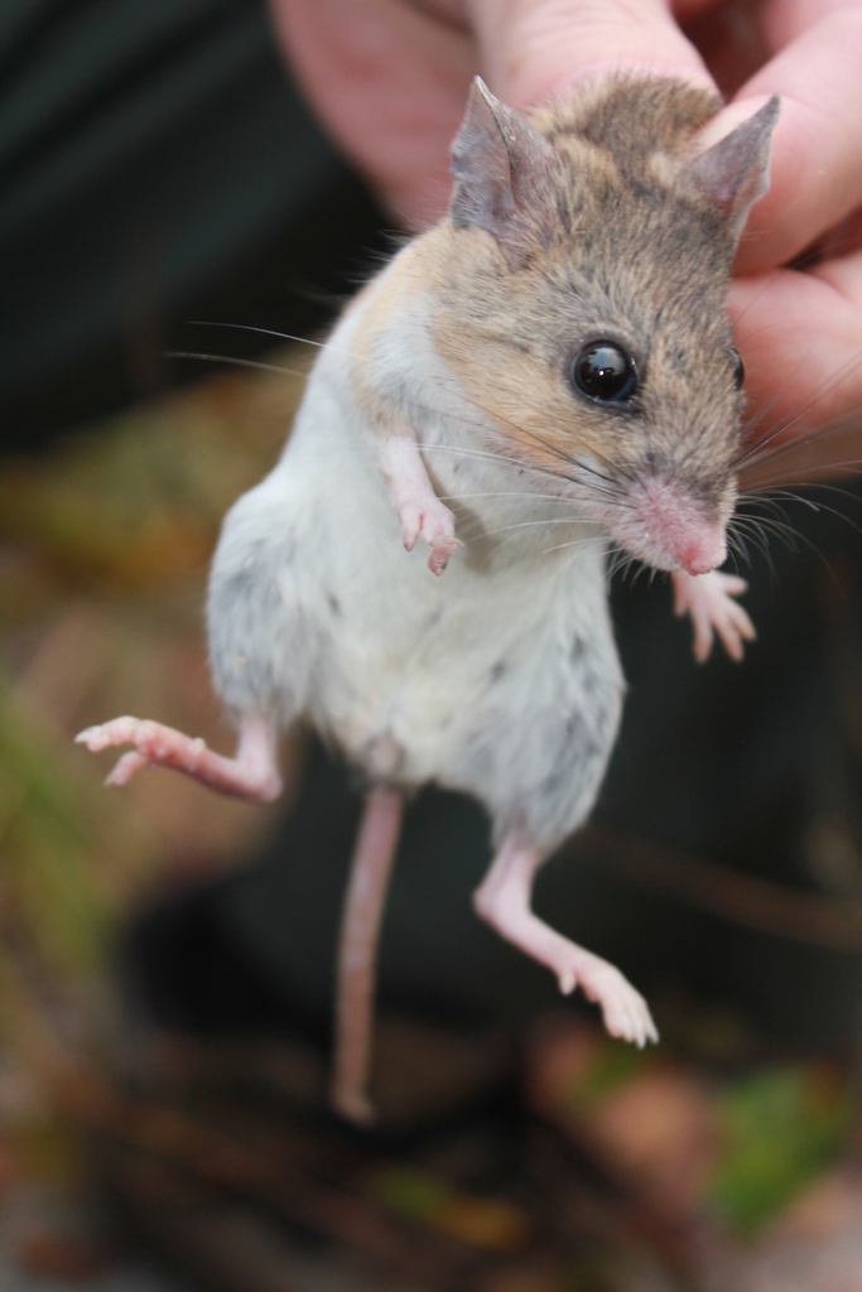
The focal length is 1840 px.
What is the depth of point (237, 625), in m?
0.187
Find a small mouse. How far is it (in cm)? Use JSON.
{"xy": [496, 501], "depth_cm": 17.9}
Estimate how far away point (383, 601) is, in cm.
18.2
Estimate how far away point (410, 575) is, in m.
0.181
